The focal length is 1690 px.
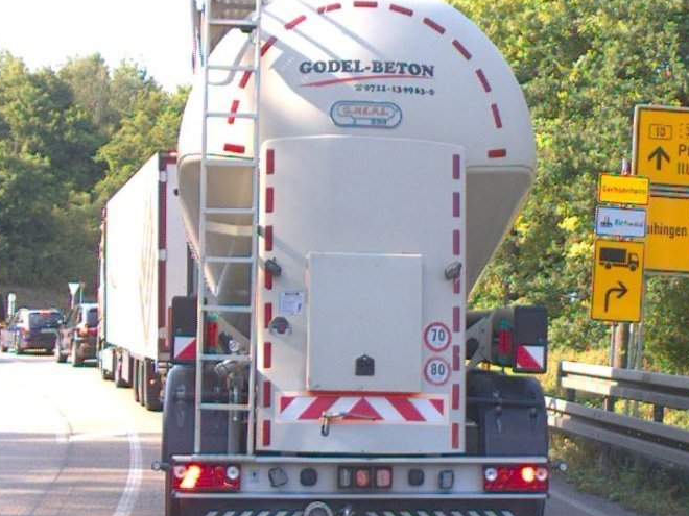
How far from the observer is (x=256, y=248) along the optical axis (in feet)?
38.1

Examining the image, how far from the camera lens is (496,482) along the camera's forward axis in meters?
10.7

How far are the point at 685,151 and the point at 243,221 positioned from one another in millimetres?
11113

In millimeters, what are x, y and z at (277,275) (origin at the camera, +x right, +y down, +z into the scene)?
(-431, 109, 10901)

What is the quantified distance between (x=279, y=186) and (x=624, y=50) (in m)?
17.7

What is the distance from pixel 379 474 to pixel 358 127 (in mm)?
2143

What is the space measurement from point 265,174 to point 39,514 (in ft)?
12.9

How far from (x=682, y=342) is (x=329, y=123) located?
2530cm

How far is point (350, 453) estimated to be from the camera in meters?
12.8

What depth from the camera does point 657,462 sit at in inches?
636

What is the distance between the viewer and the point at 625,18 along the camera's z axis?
92.9 feet

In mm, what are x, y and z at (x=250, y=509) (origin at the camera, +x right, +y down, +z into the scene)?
(-595, 1520, 10644)

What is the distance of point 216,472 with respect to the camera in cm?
1058

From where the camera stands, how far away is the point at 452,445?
13.0 metres

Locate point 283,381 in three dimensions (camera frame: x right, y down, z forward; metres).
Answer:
(-0.38, 0.75, 10.72)

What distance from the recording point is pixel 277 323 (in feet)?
35.7

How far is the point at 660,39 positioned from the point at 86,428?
10899mm

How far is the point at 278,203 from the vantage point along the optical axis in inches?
434
